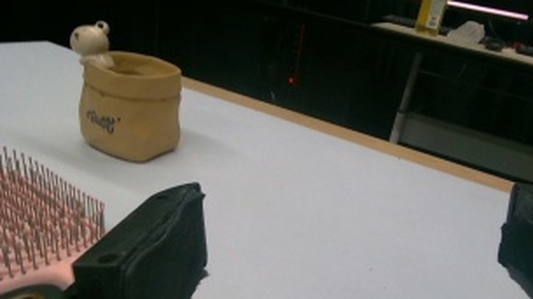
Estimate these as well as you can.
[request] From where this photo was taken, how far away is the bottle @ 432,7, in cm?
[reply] 124.3cm
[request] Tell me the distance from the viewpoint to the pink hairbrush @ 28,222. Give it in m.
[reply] 0.215m
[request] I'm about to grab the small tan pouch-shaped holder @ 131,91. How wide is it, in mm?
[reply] 80mm
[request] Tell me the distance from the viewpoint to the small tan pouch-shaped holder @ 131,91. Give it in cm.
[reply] 30.0cm
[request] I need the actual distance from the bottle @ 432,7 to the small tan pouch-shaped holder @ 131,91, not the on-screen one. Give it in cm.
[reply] 118.0cm
